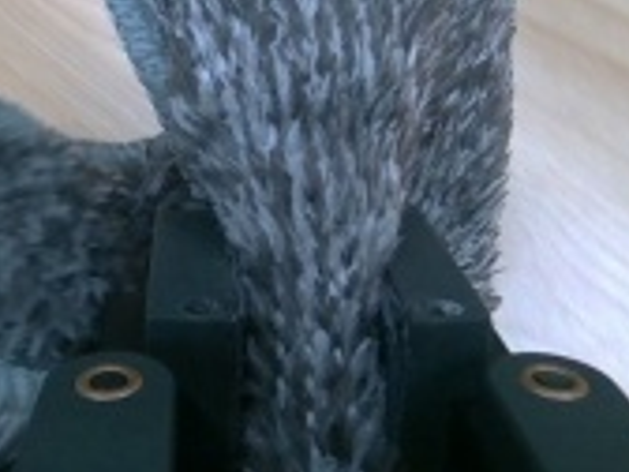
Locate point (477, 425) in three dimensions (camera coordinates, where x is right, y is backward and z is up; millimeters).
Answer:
(14, -74, -16)

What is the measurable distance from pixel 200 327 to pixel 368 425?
1.9cm

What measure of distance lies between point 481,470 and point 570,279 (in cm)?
12.4

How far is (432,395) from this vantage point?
8.0 cm

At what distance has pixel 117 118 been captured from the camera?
212 mm

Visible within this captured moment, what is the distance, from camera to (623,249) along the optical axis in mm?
191

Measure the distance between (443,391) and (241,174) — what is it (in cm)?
3.0

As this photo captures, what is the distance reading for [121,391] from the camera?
0.069 meters

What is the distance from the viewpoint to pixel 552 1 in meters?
0.204

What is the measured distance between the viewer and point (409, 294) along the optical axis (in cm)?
8.2

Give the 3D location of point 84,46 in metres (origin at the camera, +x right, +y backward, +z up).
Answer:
(-0.064, -0.217, 0.052)

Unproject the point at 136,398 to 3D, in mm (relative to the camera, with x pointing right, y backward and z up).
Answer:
(-15, -68, -14)

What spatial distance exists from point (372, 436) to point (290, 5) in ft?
0.148

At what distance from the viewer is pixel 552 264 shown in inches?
7.56

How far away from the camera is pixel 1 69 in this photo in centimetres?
21.9

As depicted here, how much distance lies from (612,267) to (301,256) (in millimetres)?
126

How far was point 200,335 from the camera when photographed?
7.6 centimetres

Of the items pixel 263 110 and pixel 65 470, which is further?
pixel 263 110
